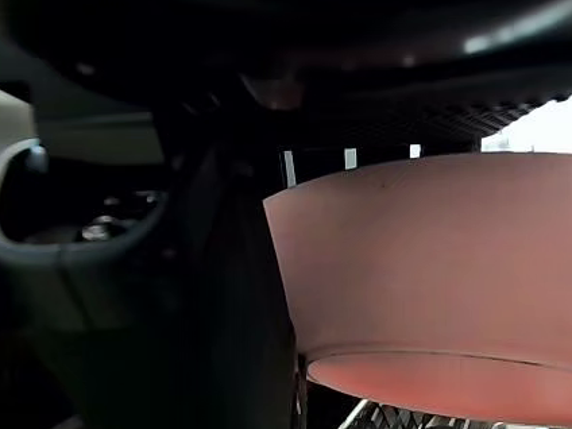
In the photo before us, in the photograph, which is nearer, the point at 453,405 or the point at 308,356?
the point at 308,356

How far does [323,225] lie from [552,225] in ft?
0.149

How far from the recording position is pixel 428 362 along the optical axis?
16.2 centimetres

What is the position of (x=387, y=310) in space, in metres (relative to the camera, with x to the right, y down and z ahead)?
(0.021, 0.020, 0.082)

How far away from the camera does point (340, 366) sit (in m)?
0.173

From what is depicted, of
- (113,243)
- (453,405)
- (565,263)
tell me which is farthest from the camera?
(453,405)

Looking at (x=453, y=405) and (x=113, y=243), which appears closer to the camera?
(x=113, y=243)

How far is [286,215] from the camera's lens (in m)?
0.090

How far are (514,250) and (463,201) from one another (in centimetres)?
1.4

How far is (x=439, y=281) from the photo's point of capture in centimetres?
7.8

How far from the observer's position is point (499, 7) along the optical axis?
0.045m

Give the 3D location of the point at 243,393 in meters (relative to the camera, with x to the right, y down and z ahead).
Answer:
(-0.007, 0.027, 0.062)

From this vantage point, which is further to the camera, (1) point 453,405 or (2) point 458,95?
(1) point 453,405

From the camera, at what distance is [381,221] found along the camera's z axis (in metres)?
0.082

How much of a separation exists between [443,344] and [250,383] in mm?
41

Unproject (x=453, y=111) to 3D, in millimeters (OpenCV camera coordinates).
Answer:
(27, -17, 65)

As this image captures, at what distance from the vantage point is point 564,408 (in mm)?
154

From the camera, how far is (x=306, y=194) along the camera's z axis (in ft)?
0.291

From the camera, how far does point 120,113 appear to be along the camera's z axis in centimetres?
5.5

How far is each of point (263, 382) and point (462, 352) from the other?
4.1 centimetres

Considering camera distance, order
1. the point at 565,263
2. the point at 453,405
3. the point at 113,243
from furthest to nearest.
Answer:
the point at 453,405
the point at 565,263
the point at 113,243

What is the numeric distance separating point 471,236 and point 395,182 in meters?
0.019

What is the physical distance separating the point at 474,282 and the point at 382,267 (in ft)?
0.061
